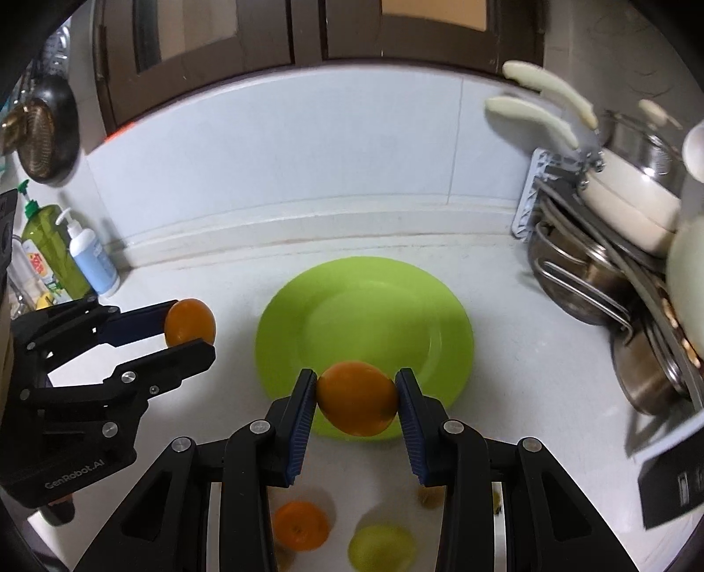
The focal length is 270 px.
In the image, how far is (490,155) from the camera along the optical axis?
316mm

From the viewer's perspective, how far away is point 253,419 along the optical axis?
0.223m

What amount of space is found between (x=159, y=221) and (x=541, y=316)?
59.0 cm

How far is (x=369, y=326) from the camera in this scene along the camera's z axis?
0.938 ft

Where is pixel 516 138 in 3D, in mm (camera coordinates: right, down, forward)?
(234, -239, 291)

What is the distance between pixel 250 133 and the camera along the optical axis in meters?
0.280

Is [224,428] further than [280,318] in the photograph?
No

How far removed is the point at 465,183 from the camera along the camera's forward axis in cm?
35.5

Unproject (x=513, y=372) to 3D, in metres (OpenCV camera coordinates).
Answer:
(0.165, 0.073, 0.243)

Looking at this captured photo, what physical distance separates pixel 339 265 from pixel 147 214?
343 mm

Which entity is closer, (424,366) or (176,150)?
(424,366)

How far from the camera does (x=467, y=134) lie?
0.968 ft

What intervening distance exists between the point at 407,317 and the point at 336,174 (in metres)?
0.214

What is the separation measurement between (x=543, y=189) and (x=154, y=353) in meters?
0.438

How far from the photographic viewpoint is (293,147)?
0.303 metres

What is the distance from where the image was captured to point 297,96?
0.825 ft

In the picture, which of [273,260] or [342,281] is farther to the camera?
[273,260]

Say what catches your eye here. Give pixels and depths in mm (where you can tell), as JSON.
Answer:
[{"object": "small brown fruit", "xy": [428, 496], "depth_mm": 158}, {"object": "green fruit", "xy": [381, 548]}, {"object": "tangerine", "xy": [300, 526], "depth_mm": 136}, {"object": "white jug", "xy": [687, 282]}]
